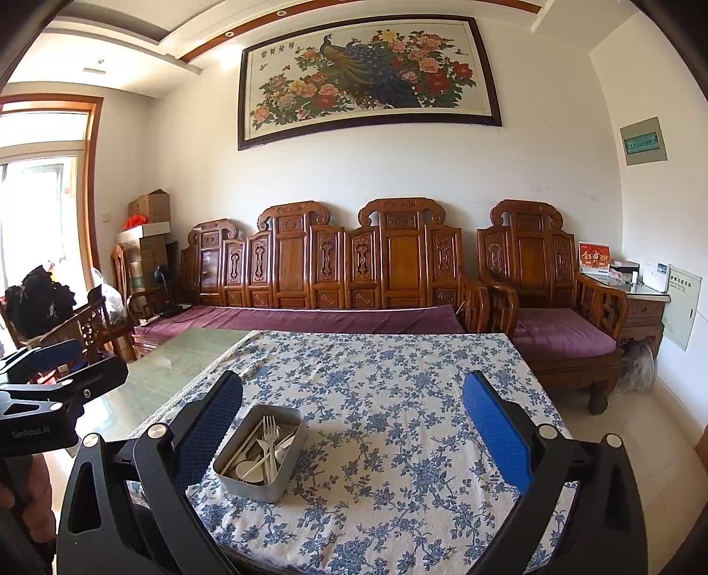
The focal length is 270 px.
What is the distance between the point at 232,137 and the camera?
1645 mm

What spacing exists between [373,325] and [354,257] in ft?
1.614

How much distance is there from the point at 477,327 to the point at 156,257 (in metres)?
2.253

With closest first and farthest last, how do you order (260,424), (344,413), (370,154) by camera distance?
1. (260,424)
2. (344,413)
3. (370,154)

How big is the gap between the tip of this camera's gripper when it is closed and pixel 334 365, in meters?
0.678

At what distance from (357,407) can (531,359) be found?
2.538 ft

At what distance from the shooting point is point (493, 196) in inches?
55.60

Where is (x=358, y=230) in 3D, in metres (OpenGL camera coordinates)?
(0.035, 0.412, -1.611)

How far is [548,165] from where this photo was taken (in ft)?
4.111

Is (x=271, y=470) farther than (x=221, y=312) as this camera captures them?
No

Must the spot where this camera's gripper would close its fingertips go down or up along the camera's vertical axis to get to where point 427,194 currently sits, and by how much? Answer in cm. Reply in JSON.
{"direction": "up", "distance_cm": 66.1}

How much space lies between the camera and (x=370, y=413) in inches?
22.38

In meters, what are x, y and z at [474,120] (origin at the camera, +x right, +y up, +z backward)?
(0.748, 1.098, -1.290)

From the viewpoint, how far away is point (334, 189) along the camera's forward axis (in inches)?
63.81

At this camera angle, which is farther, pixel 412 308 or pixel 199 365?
pixel 412 308

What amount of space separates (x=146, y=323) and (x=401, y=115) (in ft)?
7.017

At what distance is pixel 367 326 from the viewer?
4.313 feet

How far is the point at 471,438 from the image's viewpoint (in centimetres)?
45.1

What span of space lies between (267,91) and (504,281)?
2.053 m

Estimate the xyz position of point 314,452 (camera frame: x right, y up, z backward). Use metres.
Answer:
(-0.072, -0.295, -0.460)

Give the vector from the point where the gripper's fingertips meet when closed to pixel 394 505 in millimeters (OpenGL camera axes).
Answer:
(65, -288, -205)

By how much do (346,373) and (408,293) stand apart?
0.914 meters

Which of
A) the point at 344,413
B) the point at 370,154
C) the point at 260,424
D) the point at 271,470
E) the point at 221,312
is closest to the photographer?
the point at 271,470

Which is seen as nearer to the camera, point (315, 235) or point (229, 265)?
point (315, 235)

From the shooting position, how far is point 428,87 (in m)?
1.282

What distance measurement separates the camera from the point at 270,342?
38.34 inches

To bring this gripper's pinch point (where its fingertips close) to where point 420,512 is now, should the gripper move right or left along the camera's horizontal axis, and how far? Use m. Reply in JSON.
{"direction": "right", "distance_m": 0.102}
